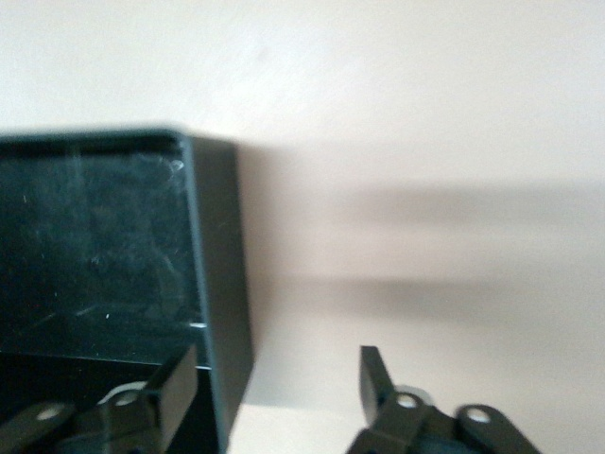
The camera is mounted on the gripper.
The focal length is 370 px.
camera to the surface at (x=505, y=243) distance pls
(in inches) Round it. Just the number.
11
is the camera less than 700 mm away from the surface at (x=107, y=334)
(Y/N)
Y
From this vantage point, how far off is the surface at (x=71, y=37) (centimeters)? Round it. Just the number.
31
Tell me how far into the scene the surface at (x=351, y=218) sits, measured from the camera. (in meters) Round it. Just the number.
0.30
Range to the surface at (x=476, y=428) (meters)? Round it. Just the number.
0.10
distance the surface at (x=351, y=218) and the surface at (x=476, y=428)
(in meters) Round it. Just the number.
0.21
